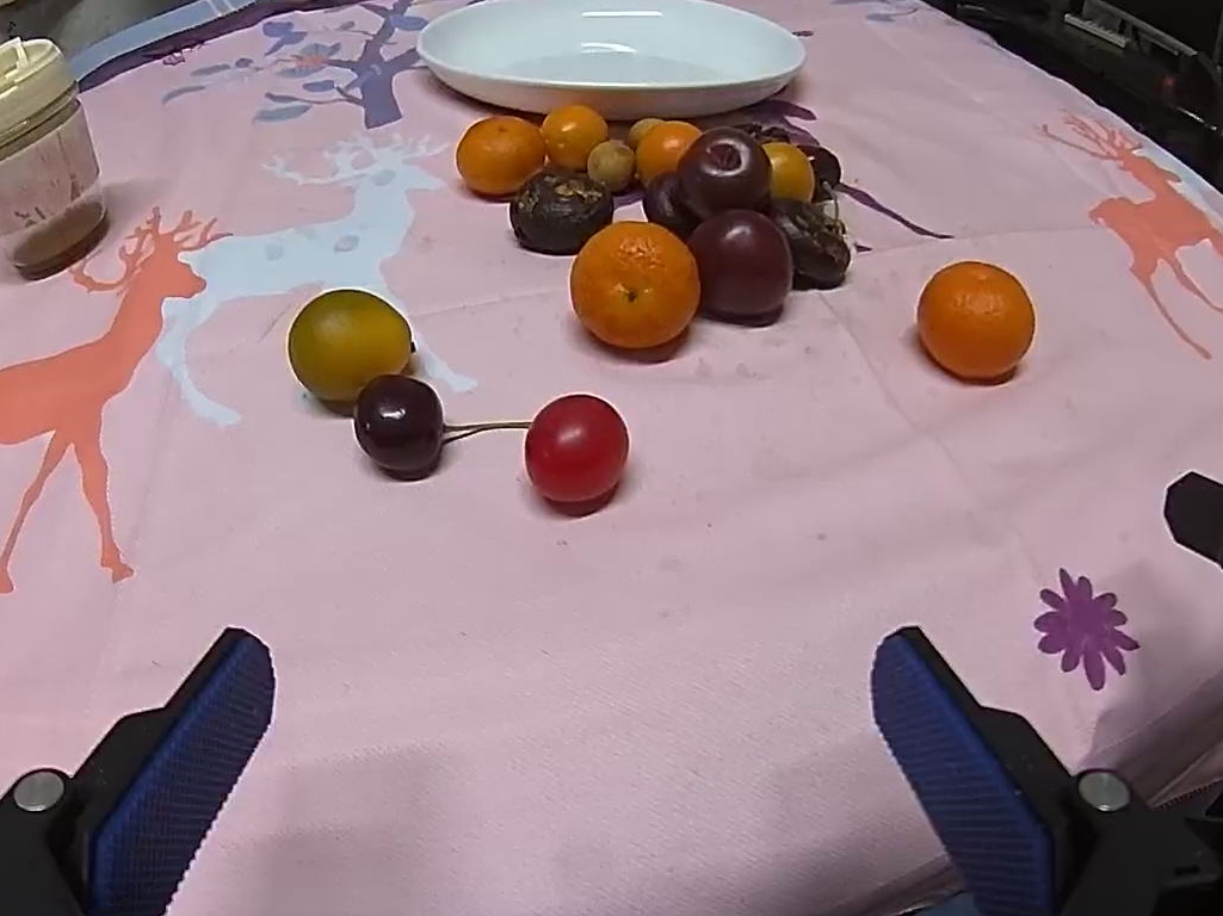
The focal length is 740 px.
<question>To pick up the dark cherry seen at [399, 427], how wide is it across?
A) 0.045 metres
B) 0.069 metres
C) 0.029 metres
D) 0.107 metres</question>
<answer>C) 0.029 metres</answer>
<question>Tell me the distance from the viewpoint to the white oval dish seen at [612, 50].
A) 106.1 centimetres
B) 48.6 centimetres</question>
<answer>B) 48.6 centimetres</answer>
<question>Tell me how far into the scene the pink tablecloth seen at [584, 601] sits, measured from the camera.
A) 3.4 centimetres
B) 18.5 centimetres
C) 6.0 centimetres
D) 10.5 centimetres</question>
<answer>B) 18.5 centimetres</answer>
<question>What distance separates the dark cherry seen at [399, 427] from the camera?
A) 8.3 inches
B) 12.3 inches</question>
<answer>A) 8.3 inches</answer>
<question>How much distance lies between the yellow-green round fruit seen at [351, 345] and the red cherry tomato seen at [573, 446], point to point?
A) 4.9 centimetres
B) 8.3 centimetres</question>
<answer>B) 8.3 centimetres</answer>
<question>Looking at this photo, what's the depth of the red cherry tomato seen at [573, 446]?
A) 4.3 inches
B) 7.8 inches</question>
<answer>B) 7.8 inches</answer>
